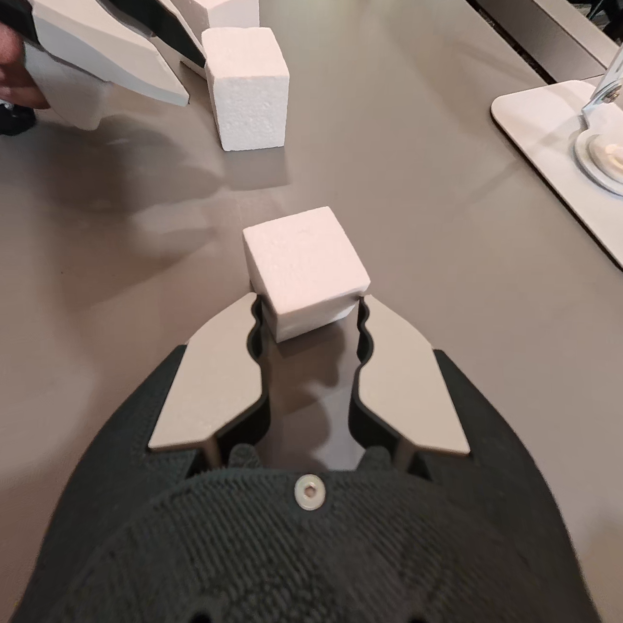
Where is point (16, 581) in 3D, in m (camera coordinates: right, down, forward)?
(-0.125, 0.114, 0.111)

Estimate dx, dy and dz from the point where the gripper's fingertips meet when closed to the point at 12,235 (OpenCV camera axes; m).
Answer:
(-0.181, -0.039, 0.012)

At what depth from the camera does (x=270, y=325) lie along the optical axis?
0.146 meters

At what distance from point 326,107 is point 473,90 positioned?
0.551 feet

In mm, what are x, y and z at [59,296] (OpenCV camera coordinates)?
(-145, -9, 151)

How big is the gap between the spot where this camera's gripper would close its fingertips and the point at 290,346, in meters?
0.034

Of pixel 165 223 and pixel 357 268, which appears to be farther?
pixel 165 223

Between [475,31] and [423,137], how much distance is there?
210 mm

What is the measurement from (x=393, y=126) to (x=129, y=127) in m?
0.217

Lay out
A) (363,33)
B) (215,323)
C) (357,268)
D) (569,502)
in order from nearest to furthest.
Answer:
(215,323) → (357,268) → (569,502) → (363,33)

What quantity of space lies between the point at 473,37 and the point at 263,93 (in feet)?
1.033

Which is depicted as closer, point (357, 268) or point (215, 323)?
point (215, 323)

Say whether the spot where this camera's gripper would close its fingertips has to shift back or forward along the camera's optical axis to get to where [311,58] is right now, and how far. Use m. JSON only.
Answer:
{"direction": "forward", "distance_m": 0.107}

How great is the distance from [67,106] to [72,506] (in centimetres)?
18.8

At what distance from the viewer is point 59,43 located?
108 mm

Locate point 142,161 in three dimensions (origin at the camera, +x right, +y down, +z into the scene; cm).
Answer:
(-12.2, -10.8, 18.8)

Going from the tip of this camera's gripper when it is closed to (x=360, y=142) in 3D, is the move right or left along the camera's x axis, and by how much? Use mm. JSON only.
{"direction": "right", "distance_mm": 43}

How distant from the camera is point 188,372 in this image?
0.081 meters

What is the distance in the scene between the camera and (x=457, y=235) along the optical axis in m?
0.206

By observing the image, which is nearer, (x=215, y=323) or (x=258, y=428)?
(x=258, y=428)

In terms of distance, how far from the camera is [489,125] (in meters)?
0.257

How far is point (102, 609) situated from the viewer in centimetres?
3.7

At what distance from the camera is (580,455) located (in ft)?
0.530

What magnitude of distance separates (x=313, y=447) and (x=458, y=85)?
0.367 m

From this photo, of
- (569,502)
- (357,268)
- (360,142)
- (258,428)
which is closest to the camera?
(258,428)

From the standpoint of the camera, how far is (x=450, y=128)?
24.8cm

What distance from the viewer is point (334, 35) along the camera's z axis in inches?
10.64
